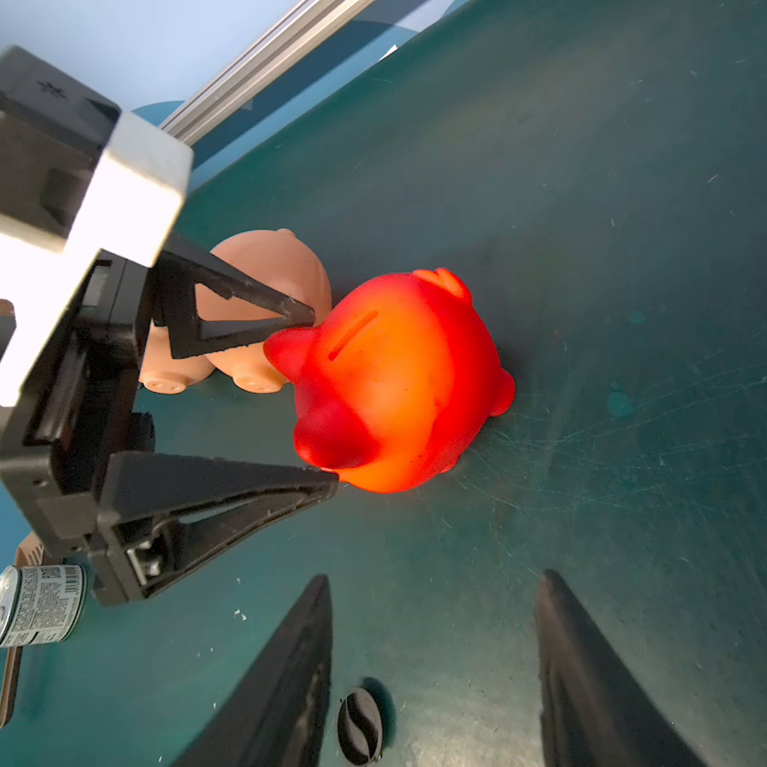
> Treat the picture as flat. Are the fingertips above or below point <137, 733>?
Above
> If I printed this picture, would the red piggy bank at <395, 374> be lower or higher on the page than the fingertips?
Higher
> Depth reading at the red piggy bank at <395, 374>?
0.202 m
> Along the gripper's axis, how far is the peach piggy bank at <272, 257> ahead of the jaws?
0.256 m
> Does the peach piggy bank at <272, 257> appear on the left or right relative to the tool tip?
Left
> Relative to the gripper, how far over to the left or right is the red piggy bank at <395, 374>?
Left by 0.014 m
